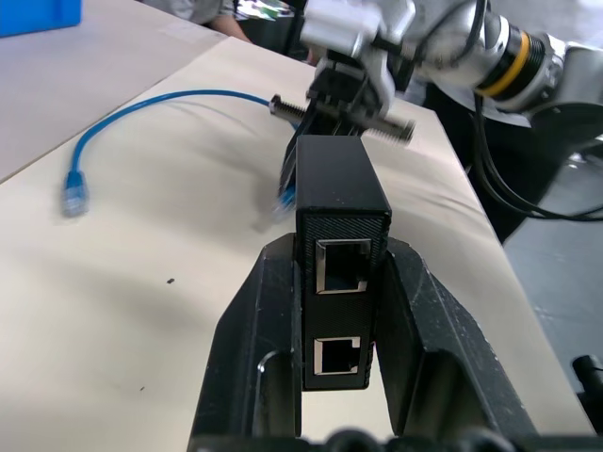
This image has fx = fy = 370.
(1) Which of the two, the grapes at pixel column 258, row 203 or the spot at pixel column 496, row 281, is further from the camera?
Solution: not in frame
(2) small black box visible? Write 1 for yes and 0 for no.
Solution: 1
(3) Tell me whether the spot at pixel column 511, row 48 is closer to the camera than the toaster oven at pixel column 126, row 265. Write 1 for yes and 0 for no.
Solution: not found
